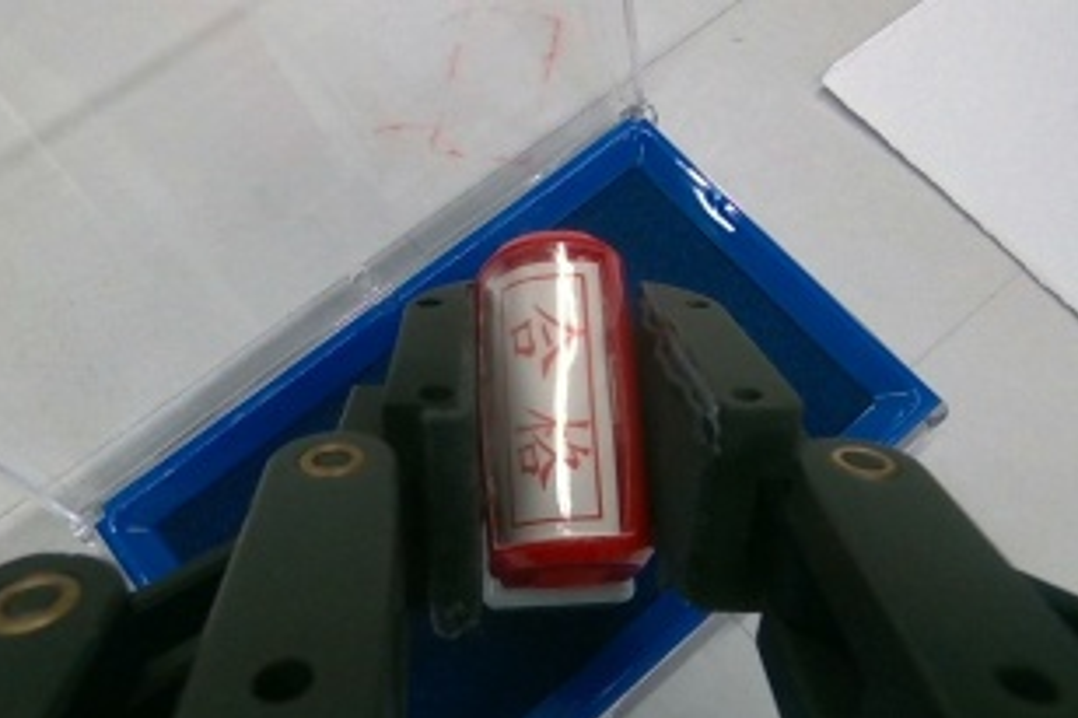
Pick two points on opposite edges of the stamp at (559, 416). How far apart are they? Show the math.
True span ≈ 5.1 cm
Endpoints: (547, 232), (571, 595)
Span in pixels = √((571 − 547)² + (595 − 232)²) = 364 px
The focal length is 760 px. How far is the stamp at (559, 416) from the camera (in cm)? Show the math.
Distance from the camera = focal length × true span ÷ span in pixels = 760 × 5.1 ÷ 364 = 10.6 cm
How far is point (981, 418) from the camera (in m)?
0.15
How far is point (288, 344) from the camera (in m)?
0.16
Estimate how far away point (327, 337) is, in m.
0.14
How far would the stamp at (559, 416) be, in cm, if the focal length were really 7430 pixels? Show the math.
Distance from the camera = focal length × true span ÷ span in pixels = 7430 × 5.1 ÷ 364 = 104.1 cm
